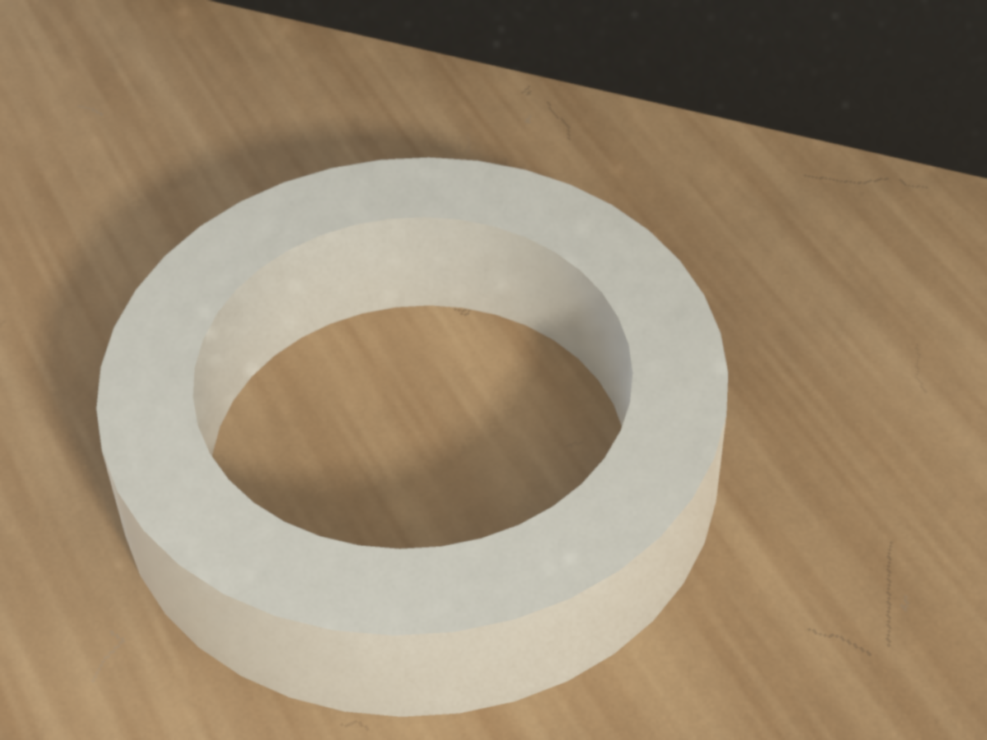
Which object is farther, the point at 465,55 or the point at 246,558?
the point at 465,55

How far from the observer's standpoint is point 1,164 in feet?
1.306

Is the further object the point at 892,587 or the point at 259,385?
the point at 259,385

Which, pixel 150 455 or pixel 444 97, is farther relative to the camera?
pixel 444 97

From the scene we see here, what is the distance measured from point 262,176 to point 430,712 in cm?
13.5

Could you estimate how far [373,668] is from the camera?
0.298 meters

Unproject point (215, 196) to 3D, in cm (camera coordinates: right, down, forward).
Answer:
(-5.8, -3.6, 39.1)

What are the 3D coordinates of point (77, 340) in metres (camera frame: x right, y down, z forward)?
(-0.080, -0.006, 0.365)

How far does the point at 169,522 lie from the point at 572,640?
68mm

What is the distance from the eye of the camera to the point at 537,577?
0.975ft

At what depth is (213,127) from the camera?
405 millimetres

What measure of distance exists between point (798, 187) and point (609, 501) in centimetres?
11.1

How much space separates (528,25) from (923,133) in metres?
0.087

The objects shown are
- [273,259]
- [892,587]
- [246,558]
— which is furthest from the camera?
[273,259]

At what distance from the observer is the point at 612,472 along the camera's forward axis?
12.23 inches

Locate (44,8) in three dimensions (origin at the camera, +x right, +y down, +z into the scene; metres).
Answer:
(-0.103, -0.083, 0.433)

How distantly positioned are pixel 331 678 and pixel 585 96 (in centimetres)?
16.0

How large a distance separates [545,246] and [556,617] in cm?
7.9

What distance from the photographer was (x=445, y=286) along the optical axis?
0.365m

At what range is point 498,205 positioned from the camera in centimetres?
35.3

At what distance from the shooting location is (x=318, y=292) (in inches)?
14.11

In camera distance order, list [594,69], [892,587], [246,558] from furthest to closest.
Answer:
[594,69], [892,587], [246,558]

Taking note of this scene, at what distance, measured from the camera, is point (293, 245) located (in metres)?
0.347
